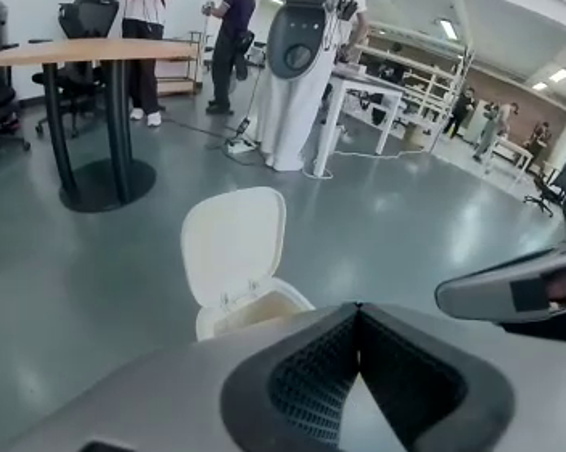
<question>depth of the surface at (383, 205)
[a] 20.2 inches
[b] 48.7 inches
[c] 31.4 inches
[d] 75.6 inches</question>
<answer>b</answer>
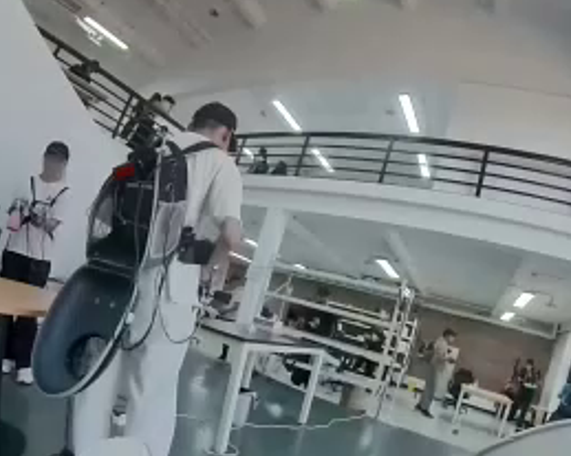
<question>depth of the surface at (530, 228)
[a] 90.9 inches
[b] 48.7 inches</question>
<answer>a</answer>
